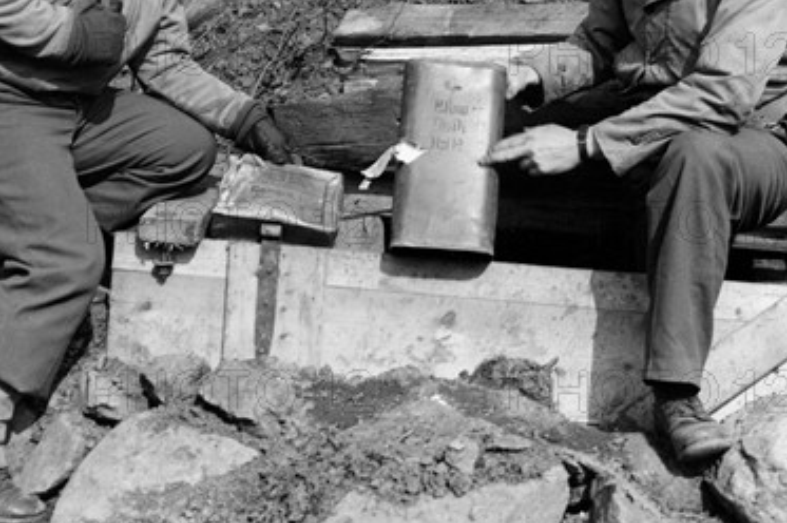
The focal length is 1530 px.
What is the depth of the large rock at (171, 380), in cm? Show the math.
Edges: (140, 368), (210, 368)
True size ≈ 24.7 cm
Size in the image = 210 - 140 = 70 px
Depth = focal length × true size / size in the image = 1530 × 24.7 / 70 = 539.9 cm
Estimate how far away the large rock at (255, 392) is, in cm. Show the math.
Edges: (202, 379), (298, 412)
True size ≈ 33.6 cm
Size in the image = √((298 - 202)² + (412 - 379)²) = 102 px
Depth = focal length × true size / size in the image = 1530 × 33.6 / 102 = 504.0 cm
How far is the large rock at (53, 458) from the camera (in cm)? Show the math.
Edges: (79, 414), (29, 493)
True size ≈ 31.1 cm
Size in the image = √((79 - 29)² + (493 - 414)²) = 93 px
Depth = focal length × true size / size in the image = 1530 × 31.1 / 93 = 511.6 cm
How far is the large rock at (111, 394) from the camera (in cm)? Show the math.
Edges: (115, 359), (115, 423)
True size ≈ 22.1 cm
Size in the image = 423 - 359 = 64 px
Depth = focal length × true size / size in the image = 1530 × 22.1 / 64 = 528.3 cm
